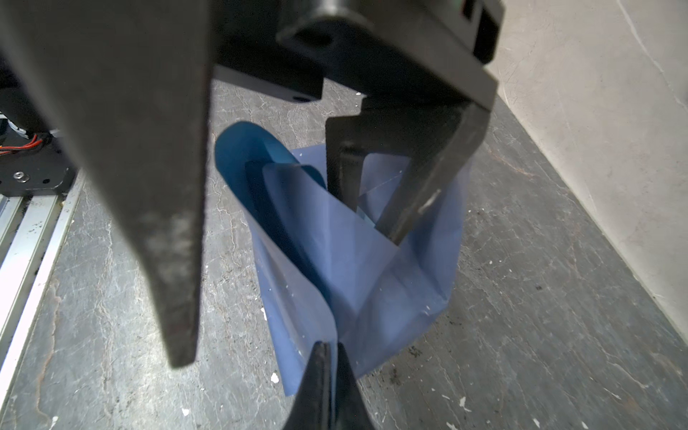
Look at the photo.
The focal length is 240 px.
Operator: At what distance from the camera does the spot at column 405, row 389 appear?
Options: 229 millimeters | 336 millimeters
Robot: 229 millimeters
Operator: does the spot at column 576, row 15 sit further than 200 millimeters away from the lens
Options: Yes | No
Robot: Yes
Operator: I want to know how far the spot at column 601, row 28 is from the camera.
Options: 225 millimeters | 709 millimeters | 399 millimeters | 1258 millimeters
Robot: 399 millimeters
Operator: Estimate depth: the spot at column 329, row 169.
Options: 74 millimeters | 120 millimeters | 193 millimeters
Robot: 120 millimeters
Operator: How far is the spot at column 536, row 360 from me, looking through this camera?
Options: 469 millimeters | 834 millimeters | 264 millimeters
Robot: 264 millimeters
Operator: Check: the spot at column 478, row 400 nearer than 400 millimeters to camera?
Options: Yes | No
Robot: Yes
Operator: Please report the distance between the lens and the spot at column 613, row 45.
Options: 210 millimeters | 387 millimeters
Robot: 387 millimeters
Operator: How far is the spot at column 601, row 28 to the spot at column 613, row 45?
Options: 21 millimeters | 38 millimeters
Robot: 38 millimeters
